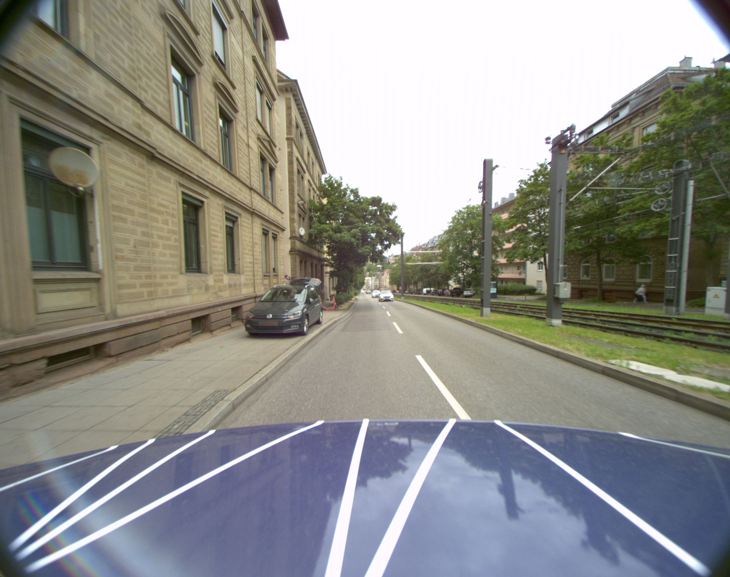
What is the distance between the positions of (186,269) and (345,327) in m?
6.40

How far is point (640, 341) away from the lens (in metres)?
7.25

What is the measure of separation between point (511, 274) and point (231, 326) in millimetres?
48362

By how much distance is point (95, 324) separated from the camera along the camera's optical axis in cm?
447

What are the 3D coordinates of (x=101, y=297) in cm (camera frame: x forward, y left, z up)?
(457, 472, -12)

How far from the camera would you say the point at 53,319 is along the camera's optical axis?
3.94 meters

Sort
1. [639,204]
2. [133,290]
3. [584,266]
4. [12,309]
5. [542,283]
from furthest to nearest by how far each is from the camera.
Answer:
1. [542,283]
2. [584,266]
3. [639,204]
4. [133,290]
5. [12,309]

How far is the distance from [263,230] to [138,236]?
6955 millimetres

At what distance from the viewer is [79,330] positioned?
165 inches

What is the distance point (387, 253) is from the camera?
2504cm

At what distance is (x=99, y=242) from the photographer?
4.54 metres

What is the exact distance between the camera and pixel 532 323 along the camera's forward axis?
35.4 feet

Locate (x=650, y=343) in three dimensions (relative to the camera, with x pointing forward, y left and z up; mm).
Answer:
(6952, -7706, -1411)

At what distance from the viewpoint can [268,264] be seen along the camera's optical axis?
13.0 meters

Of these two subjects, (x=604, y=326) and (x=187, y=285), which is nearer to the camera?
(x=187, y=285)

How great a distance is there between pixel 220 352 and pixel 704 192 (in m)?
23.7

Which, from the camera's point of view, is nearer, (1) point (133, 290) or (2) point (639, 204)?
(1) point (133, 290)

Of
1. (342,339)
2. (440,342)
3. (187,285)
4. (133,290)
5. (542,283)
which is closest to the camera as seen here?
(133,290)

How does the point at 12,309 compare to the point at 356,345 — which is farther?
the point at 356,345

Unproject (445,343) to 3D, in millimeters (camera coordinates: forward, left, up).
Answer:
(7974, -2455, -1603)

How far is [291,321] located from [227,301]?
287cm

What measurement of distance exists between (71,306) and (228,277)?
208 inches

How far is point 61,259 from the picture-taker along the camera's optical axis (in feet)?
14.1
